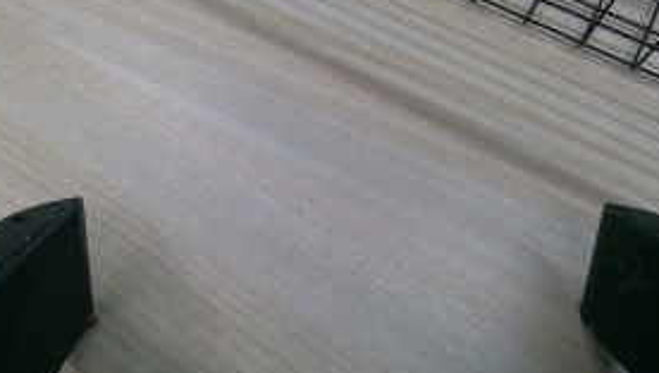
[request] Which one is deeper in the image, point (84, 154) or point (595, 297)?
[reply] Point (84, 154) is the more distant one.
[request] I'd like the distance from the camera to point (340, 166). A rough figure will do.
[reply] Around 11 cm.
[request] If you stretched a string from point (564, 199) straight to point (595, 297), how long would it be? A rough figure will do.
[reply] 3 cm or so.
